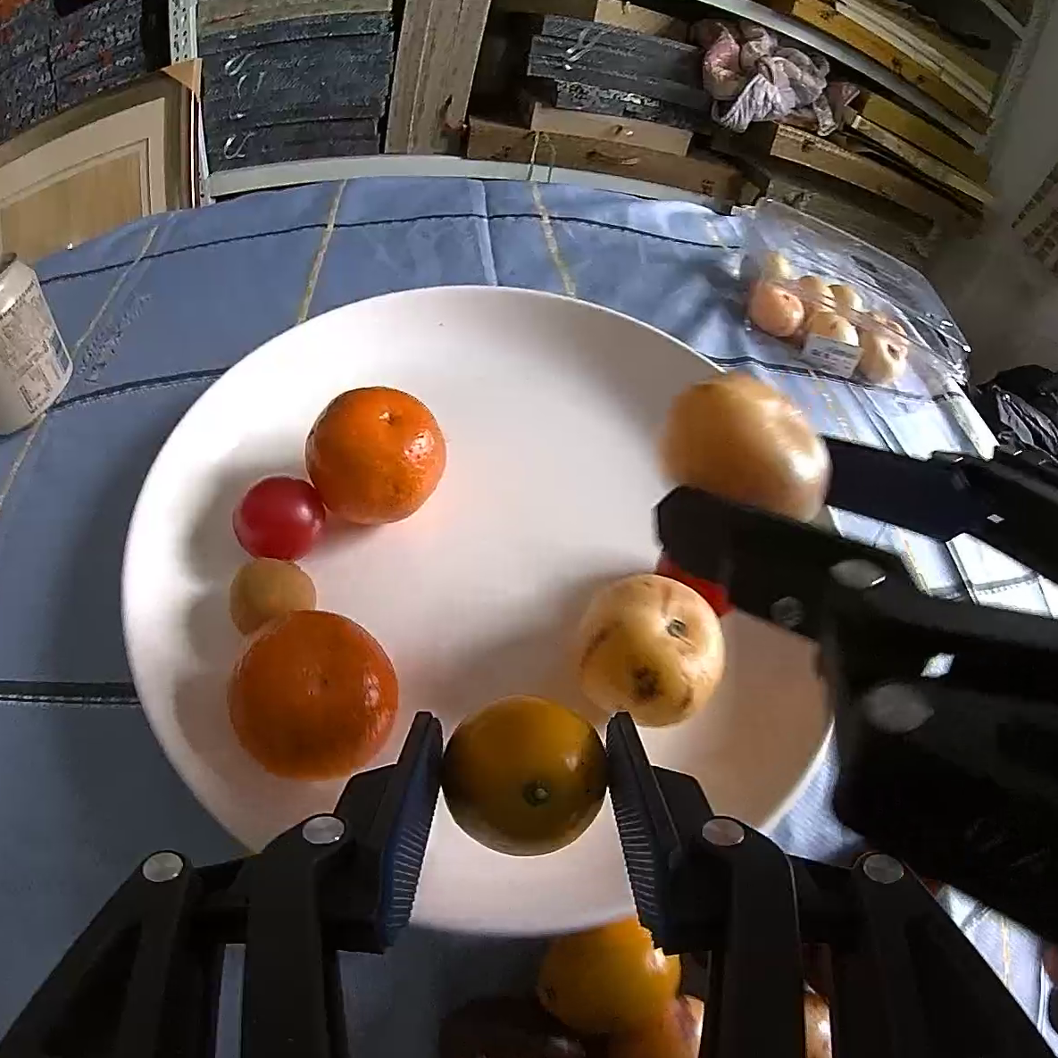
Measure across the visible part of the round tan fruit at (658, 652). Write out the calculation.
Real size ≈ 4.2 cm
Edge pixels: (581, 624), (720, 675)
Size in pixels = sqrt((720 - 581)^2 + (675 - 624)^2) = 148 px
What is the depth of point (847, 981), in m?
0.051
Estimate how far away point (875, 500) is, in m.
0.112
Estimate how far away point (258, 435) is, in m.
0.192
